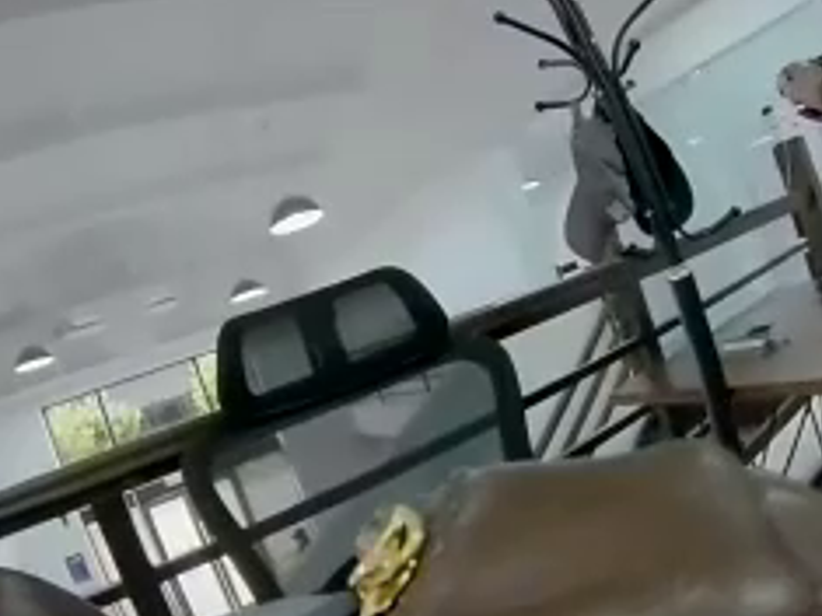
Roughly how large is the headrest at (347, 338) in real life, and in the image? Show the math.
Real size ~ 34.6 cm
Opposite edges: (217, 384), (439, 307)
Size in the image = sqrt((439 - 217)**2 + (384 - 307)**2) = 235 px
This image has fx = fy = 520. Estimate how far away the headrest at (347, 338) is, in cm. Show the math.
Distance from the camera = focal length * real size / size in the image = 520 * 34.6 / 235 = 76.6 cm
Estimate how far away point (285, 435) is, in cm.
75.5
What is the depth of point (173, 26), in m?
3.25
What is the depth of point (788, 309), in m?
1.21
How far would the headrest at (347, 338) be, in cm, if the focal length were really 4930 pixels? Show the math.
Distance from the camera = focal length * real size / size in the image = 4930 * 34.6 / 235 = 725.9 cm
